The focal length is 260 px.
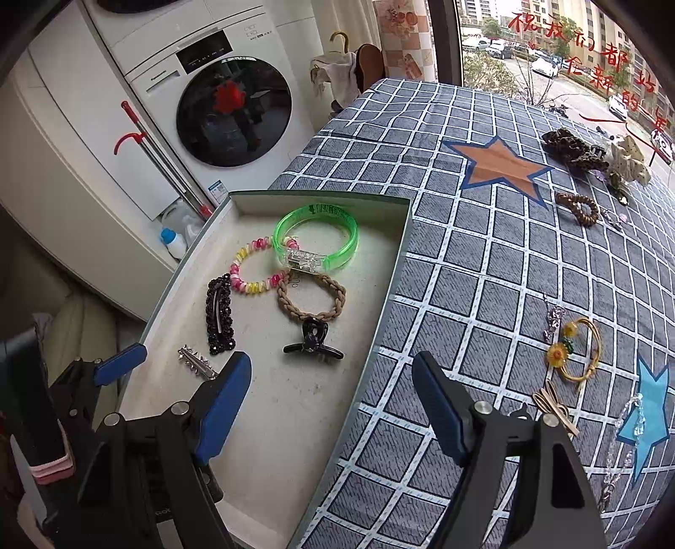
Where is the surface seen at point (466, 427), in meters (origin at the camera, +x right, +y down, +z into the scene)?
(0.042, 0.043, 0.063)

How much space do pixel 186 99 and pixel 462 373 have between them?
1108 mm

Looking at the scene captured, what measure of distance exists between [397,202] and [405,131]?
191mm

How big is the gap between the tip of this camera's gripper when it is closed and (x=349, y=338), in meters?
0.062

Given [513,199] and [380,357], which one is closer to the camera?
[380,357]

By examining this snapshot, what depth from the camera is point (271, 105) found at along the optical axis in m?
0.872

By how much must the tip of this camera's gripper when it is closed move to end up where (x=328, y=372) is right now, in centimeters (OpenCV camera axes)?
(-0.2, 2.4, 5.2)

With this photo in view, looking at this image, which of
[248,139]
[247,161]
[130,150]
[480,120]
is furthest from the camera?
[247,161]

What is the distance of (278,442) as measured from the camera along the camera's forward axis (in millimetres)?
163

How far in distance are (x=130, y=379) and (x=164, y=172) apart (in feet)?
2.597

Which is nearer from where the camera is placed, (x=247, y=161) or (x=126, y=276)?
(x=126, y=276)

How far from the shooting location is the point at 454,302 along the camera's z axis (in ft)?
0.606

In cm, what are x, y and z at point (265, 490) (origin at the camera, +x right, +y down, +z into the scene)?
(-4.8, 15.1, 14.6)

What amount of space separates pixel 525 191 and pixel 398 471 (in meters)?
0.302

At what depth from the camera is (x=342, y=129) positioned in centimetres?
33.5

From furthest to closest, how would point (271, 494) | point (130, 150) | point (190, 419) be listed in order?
point (130, 150) > point (271, 494) > point (190, 419)

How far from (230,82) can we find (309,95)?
0.386 meters

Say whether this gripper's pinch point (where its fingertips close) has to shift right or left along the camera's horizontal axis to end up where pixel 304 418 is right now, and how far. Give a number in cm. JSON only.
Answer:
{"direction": "left", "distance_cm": 2.0}

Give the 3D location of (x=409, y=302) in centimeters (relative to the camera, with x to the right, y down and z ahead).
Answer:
(6.1, 1.1, 19.5)

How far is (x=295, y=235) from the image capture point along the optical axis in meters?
0.254

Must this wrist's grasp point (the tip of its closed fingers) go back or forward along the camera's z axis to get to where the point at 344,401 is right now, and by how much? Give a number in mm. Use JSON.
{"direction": "forward", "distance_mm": 39}

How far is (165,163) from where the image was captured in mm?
676

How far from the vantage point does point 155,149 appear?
0.620m

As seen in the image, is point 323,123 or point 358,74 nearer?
point 358,74

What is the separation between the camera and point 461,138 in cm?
28.1

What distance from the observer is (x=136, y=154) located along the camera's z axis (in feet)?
2.277

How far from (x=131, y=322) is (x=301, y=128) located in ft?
4.170
